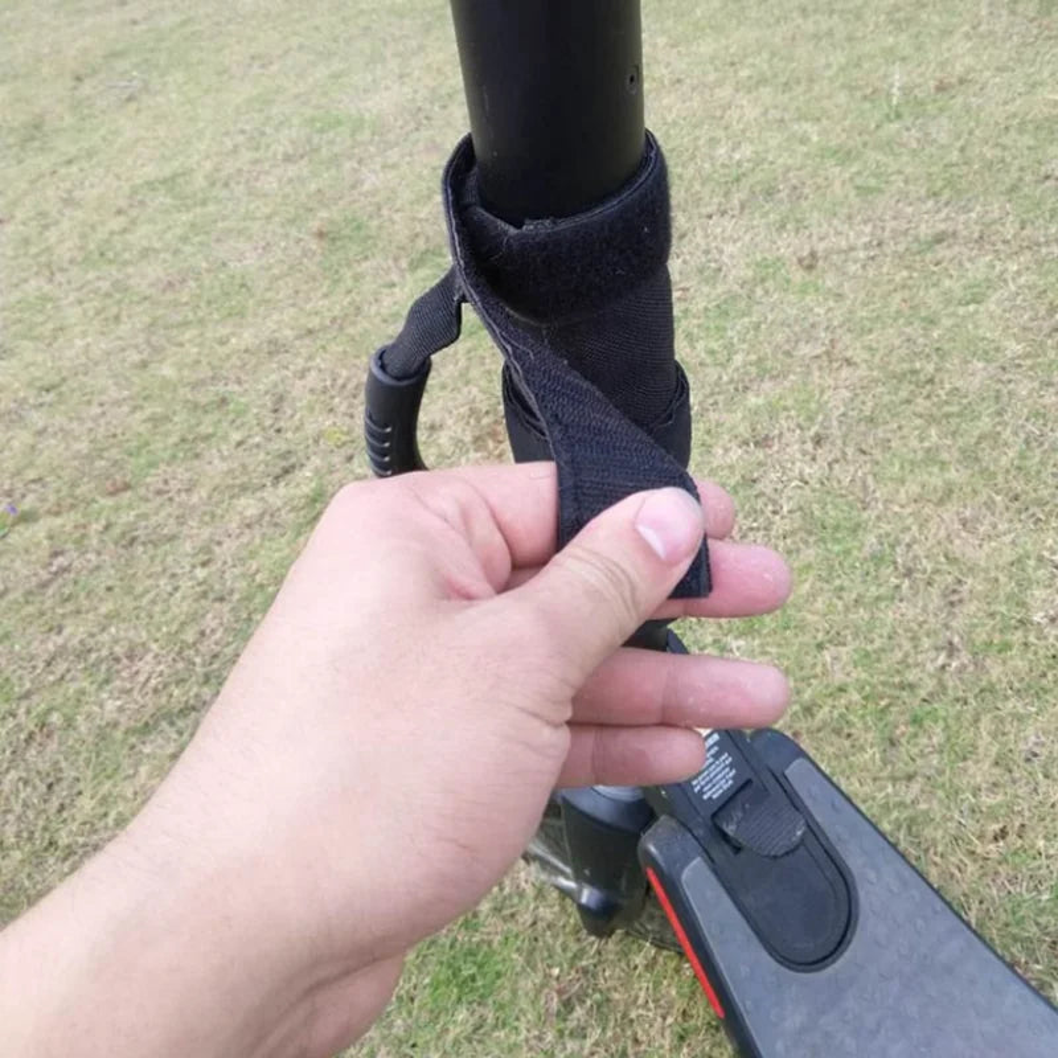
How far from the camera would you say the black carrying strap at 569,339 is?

0.407 m

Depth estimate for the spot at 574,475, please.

0.403 m

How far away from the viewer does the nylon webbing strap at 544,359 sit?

0.395 m

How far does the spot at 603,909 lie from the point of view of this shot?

0.588 m

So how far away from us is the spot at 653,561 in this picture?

0.402 m

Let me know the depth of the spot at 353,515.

0.433 m

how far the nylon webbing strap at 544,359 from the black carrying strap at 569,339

0.015 m

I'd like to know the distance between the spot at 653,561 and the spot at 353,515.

0.084 m

